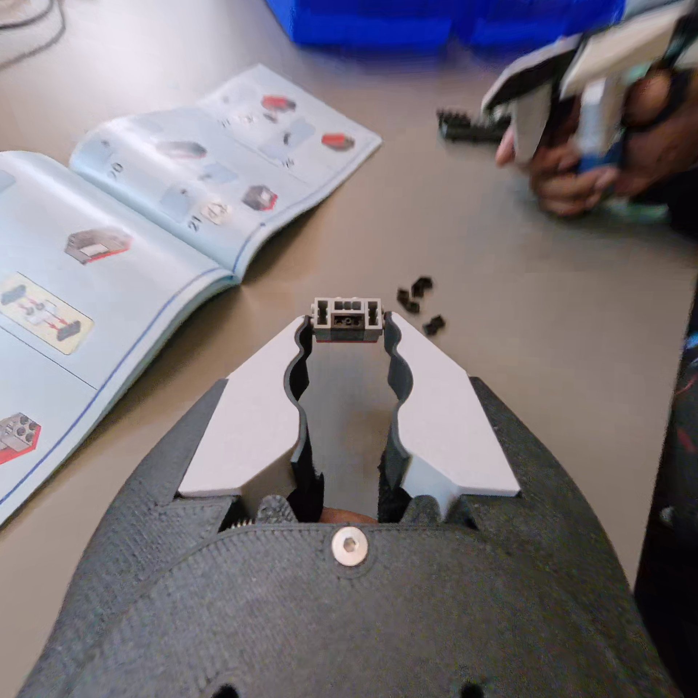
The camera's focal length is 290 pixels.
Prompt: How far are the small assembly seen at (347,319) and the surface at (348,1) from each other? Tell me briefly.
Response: I'd say 12.3 inches.

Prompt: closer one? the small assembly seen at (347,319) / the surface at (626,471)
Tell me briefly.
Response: I'd say the small assembly seen at (347,319).

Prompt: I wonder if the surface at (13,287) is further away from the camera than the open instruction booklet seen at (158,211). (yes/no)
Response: no

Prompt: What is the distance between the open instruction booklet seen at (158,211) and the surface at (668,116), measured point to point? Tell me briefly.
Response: The distance is about 12.5 inches.

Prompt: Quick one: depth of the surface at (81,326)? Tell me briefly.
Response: Around 5.3 inches.

